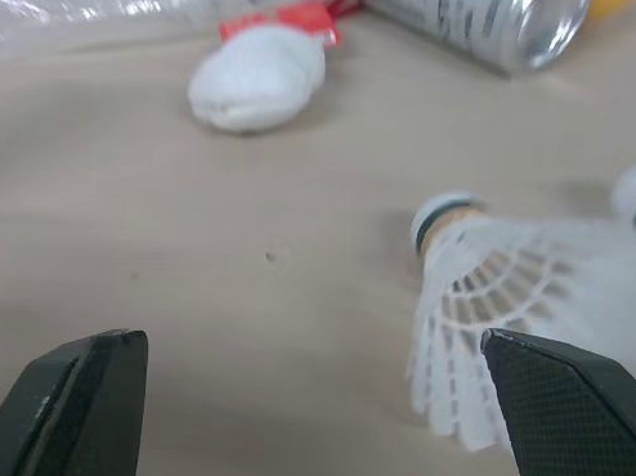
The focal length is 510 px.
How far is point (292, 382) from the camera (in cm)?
15.2
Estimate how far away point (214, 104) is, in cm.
24.6
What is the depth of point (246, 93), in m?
0.242
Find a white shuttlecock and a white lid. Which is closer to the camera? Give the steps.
White shuttlecock: at (256, 84), depth ~ 24.2 cm
White lid: at (634, 182), depth ~ 18.2 cm
Depths: 18.2 < 24.2
Answer: white lid
